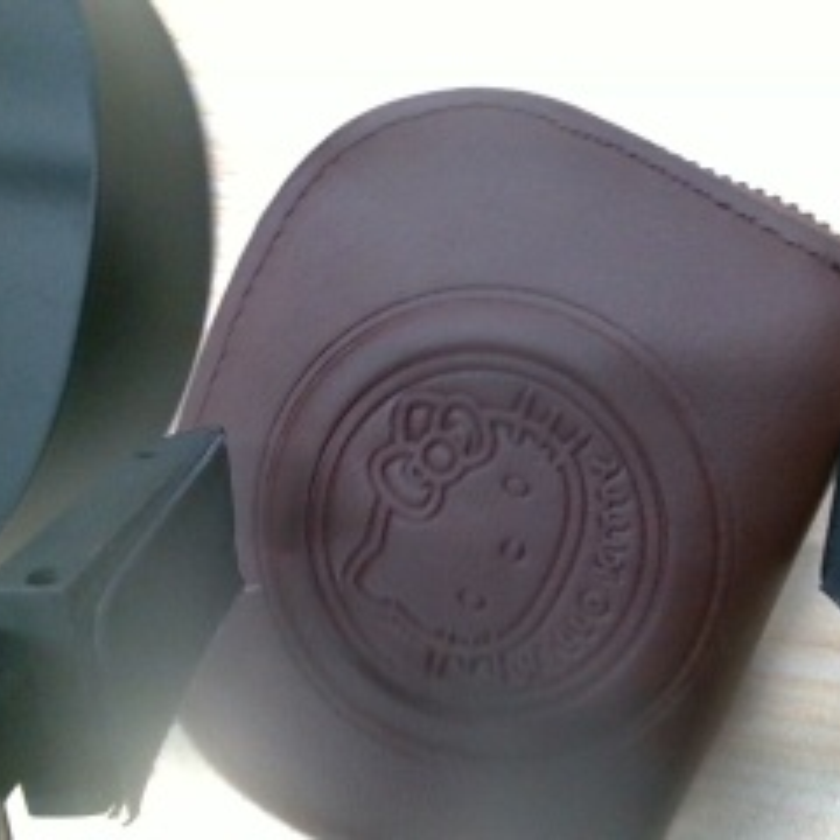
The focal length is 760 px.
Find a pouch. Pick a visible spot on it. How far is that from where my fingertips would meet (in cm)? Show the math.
Where the fingertips would meet: at (521, 463), depth ≈ 11.2 cm
Pouch: at (509, 509), depth ≈ 9.8 cm
Ahead = object depth - fingertip depth = 9.8 - 11.2 = -1.4 cm
Right of the fingertips ≈ -0.3 cm
Down from the fingertips ≈ 0.5 cm
Straight-line distance = √(ahead² + right² + down²) = √((-1.4)² + (-0.3)² + 0.5²) = 1.5 cm
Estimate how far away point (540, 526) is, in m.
0.098
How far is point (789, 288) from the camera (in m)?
0.091
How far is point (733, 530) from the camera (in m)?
0.094
